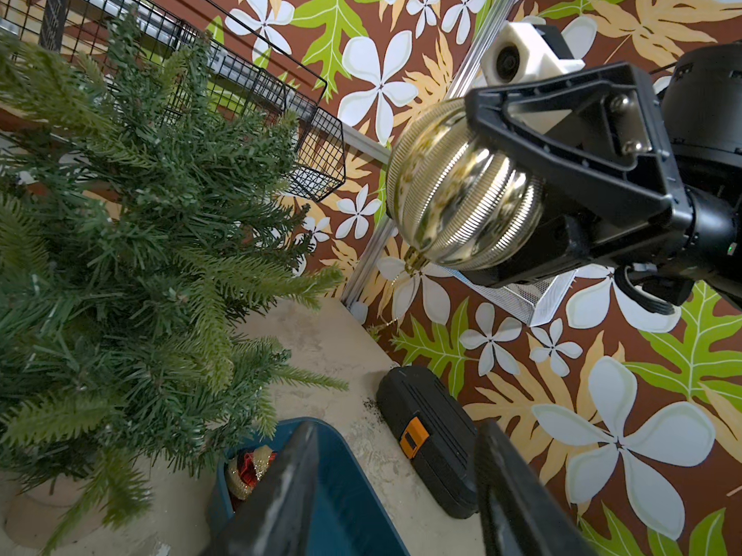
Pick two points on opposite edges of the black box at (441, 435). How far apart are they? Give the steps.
Physical size ~ 13.4 cm
Edge pixels: (408, 457), (469, 418)
Size in the image = sqrt((469 - 408)**2 + (457 - 418)**2) = 72 px
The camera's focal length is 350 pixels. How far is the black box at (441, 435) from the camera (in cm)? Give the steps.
Distance = focal length * physical size / size in the image = 350 * 13.4 / 72 = 65.1 cm
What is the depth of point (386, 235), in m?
0.953
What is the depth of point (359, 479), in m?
0.425
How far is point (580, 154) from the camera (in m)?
0.131
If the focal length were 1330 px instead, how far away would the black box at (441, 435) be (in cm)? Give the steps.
Distance = focal length * physical size / size in the image = 1330 * 13.4 / 72 = 247.5 cm
